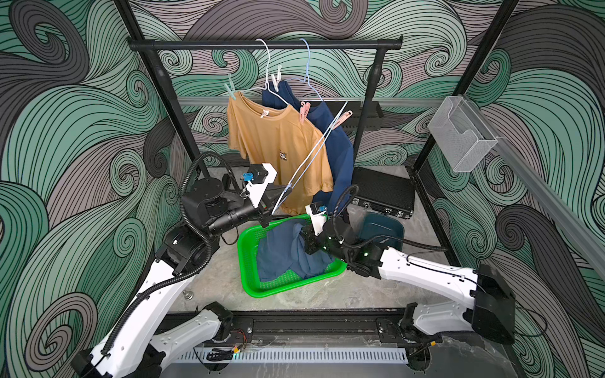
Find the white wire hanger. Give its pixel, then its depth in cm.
(267, 87), 62.9 cm
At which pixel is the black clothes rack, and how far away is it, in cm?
(152, 47), 54.9 cm
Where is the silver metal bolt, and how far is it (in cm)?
(188, 295), 80.5 cm
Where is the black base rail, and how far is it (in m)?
(360, 325), 0.764 m
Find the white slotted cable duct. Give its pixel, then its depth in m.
(374, 355), 0.712 m
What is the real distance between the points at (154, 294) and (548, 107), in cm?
103.1
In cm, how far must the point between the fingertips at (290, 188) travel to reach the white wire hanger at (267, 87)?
29.5
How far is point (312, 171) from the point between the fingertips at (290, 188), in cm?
17.4
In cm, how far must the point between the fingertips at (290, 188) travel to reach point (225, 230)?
17.5
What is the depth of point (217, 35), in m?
0.801
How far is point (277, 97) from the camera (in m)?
0.627
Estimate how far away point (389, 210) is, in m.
1.009
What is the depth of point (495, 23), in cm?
75.2
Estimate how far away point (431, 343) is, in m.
0.704
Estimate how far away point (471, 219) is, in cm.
90.0
